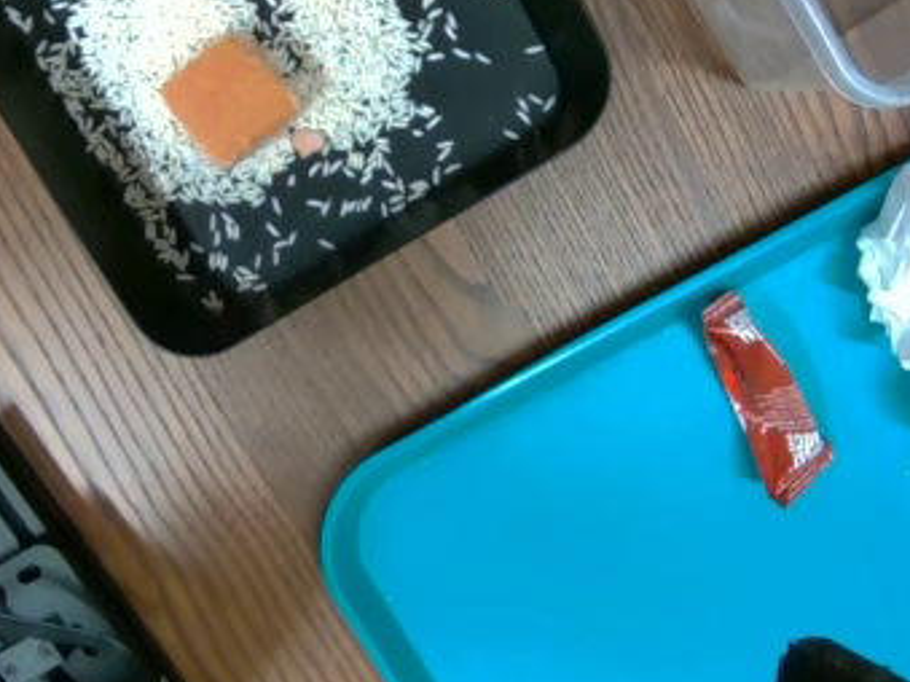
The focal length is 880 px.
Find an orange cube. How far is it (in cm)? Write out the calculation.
Pixel: (232, 100)
Edges: (188, 132), (274, 67)
Apparent size = sqrt((274 - 188)^2 + (132 - 67)^2) = 108 px
True size ≈ 3.8 cm
Distance = focal length * true size / apparent size = 880 * 3.8 / 108 = 31.0 cm
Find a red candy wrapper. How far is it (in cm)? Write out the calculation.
Pixel: (793, 452)
Edges: (737, 410), (794, 380)
Apparent size = sqrt((794 - 737)^2 + (410 - 380)^2) = 64 px
True size ≈ 2.3 cm
Distance = focal length * true size / apparent size = 880 * 2.3 / 64 = 31.6 cm
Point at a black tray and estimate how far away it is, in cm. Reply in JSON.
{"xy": [540, 20], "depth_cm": 31.6}
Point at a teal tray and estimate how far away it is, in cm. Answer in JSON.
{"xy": [570, 570], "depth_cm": 36.6}
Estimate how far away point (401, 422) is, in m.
0.359
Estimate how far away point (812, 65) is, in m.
0.250
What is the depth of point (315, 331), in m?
0.353
